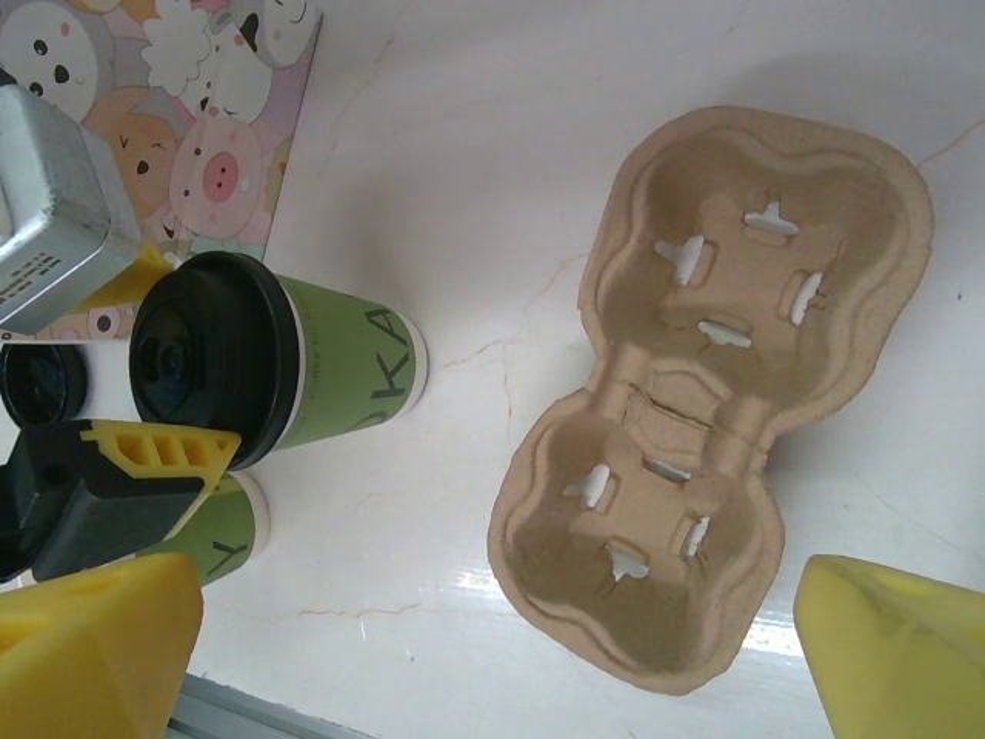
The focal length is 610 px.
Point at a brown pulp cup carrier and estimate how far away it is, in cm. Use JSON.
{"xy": [736, 319], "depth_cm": 24.7}
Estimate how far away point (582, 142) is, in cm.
28.0
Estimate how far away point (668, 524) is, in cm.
26.3
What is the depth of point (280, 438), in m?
0.232
